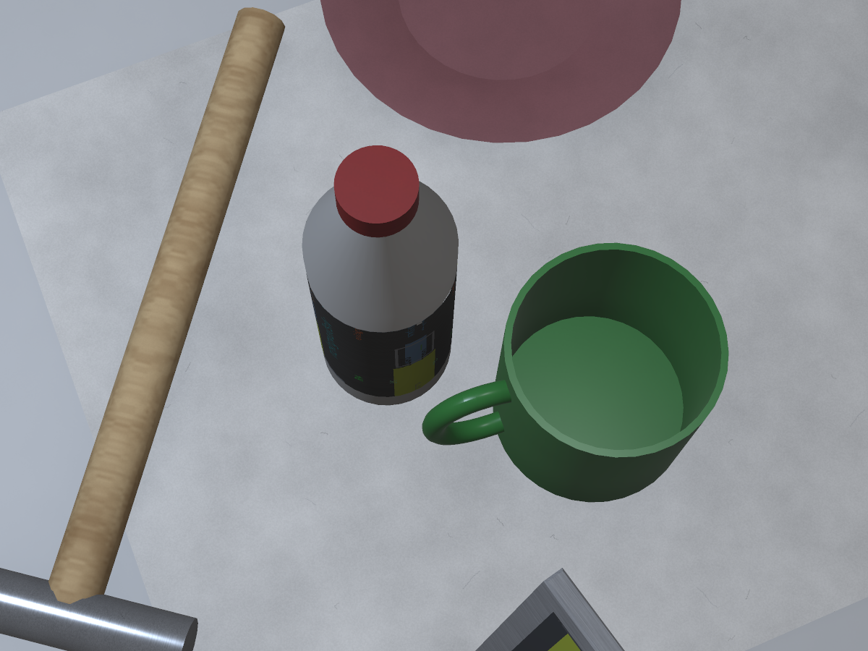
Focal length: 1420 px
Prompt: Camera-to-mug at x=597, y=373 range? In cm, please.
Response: 66.5 centimetres

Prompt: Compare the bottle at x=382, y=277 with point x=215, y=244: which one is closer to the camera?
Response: the bottle at x=382, y=277

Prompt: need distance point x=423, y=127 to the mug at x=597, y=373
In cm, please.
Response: 15.3 centimetres

